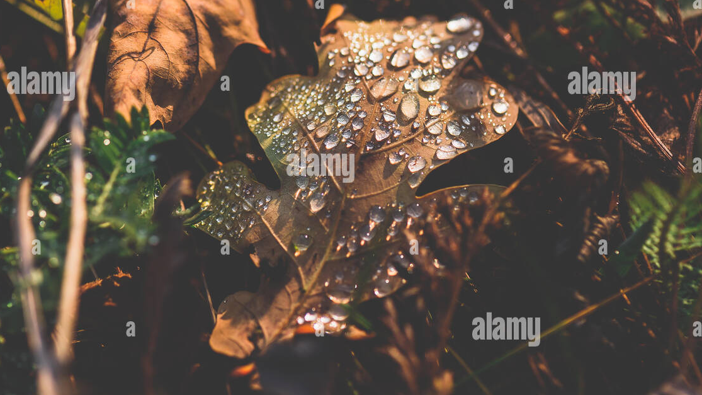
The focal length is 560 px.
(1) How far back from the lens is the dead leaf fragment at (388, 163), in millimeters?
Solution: Roughly 108 mm.
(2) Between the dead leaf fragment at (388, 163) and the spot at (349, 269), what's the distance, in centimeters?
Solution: They're about 2.2 cm apart.
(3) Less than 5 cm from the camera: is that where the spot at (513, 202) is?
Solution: no
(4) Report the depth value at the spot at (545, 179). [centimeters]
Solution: 10.2 cm from the camera.
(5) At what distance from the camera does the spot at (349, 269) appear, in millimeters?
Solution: 102 mm, roughly.
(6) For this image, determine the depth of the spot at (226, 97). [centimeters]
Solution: About 12.5 cm.
